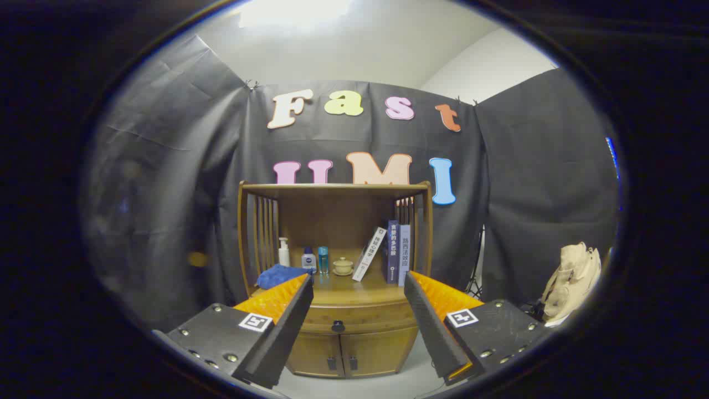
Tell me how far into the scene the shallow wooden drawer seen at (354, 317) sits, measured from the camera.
approx. 44.2 centimetres
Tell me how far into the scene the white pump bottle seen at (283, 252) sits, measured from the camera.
approx. 67.7 centimetres
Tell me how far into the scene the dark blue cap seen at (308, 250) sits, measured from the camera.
approx. 72.5 centimetres
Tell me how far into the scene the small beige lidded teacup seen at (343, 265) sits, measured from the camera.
approx. 69.7 centimetres
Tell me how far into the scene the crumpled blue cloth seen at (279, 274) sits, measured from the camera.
approx. 53.1 centimetres
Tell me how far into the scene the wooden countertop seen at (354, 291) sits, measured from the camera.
approx. 55.5 centimetres
